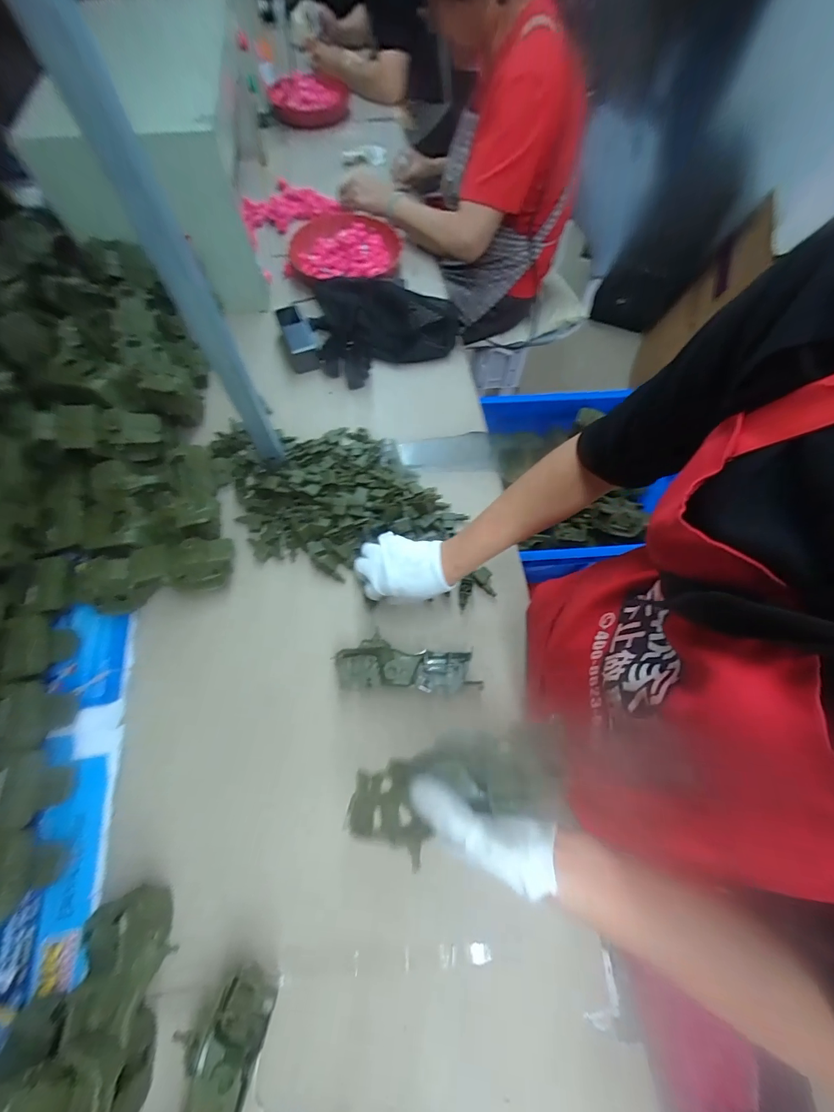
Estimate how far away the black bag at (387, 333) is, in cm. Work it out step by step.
Endpoints: (317, 324), (461, 324)
Actual size ≈ 28.2 cm
Size in the image = 461 − 317 = 144 px
Focal length ≈ 400 px
Depth = focal length × actual size ÷ size in the image = 400 × 28.2 ÷ 144 = 78.3 cm
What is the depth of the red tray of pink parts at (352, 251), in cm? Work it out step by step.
Endpoints: (288, 251), (403, 244)
Actual size ≈ 26.3 cm
Size in the image = √((403 − 288)² + (251 − 244)²) = 115 px
Depth = focal length × actual size ÷ size in the image = 400 × 26.3 ÷ 115 = 91.5 cm
